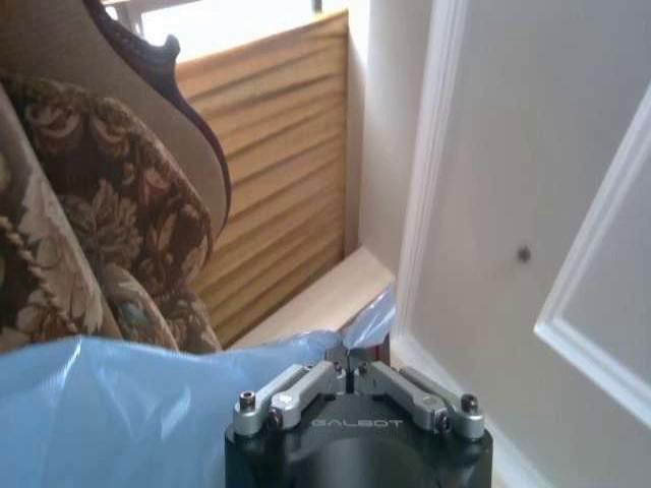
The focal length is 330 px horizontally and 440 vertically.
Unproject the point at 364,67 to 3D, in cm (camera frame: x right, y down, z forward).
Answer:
(26.9, -105.1, 256.7)

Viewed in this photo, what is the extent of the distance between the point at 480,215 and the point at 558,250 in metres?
0.51

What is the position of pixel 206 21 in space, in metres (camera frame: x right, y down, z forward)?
(-0.820, -1.130, 2.194)

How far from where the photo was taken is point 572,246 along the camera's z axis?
6.213 ft

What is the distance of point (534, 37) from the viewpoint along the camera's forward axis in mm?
1726

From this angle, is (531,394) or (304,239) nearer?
(531,394)

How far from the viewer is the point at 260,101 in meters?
2.38

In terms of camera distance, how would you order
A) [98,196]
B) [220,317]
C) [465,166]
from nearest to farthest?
[98,196]
[465,166]
[220,317]

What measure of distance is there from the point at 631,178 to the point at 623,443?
1.27 m

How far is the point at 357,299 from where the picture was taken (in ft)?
9.27

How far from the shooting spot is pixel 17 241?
472mm

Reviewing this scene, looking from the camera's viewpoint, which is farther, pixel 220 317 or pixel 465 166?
pixel 220 317

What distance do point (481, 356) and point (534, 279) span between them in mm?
787

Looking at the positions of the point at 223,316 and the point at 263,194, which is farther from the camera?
the point at 223,316

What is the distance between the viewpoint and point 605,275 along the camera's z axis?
73.11 inches

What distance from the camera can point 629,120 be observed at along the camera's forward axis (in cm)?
153.6

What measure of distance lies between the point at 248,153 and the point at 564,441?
2.78 meters

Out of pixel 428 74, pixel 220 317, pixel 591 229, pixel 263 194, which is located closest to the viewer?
pixel 591 229

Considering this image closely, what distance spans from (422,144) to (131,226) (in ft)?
6.01

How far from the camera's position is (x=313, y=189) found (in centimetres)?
306.1

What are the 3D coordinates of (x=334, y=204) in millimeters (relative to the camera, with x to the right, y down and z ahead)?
(41, -323, 3316)

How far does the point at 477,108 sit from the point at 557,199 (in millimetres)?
626

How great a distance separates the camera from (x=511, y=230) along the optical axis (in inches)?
85.52
